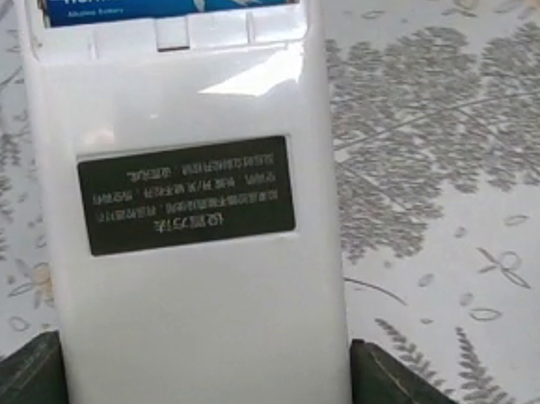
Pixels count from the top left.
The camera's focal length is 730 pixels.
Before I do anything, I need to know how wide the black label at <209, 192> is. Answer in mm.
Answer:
16 mm
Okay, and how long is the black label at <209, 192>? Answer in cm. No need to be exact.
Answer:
4 cm
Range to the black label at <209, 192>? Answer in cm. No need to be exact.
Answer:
13 cm
